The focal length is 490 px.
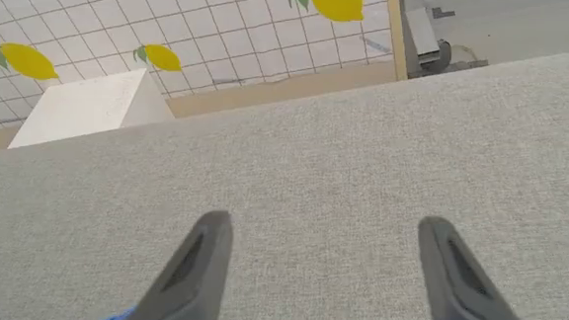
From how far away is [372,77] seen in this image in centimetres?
88.4

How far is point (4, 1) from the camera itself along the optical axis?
33.37 inches

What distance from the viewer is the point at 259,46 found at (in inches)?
34.21

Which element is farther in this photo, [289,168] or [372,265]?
[289,168]

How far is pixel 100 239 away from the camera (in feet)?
1.00

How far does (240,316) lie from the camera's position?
0.24 meters

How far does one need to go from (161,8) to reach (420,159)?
26.20 inches

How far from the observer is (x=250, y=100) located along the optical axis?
0.95m

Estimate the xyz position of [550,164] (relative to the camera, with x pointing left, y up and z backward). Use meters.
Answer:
(-0.145, -0.002, -0.259)

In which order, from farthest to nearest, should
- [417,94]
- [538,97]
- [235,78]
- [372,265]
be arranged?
1. [235,78]
2. [417,94]
3. [538,97]
4. [372,265]

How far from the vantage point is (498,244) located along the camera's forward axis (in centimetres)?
22.9

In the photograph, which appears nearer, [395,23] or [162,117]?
[395,23]

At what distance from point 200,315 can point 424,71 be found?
0.88 meters

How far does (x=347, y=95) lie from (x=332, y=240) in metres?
0.16

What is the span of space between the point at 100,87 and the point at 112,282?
2.333 feet

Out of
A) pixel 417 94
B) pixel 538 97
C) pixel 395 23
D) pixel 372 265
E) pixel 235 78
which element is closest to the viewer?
pixel 372 265

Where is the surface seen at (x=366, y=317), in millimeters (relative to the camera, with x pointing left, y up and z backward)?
(-38, -72, -219)

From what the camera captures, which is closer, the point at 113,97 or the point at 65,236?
the point at 65,236

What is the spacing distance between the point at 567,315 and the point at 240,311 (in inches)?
5.80

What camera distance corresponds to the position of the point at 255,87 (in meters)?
0.93

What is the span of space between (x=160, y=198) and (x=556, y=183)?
0.770 ft

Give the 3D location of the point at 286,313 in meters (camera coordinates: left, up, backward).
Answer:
(-0.002, -0.074, -0.232)

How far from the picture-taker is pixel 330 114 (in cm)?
35.4
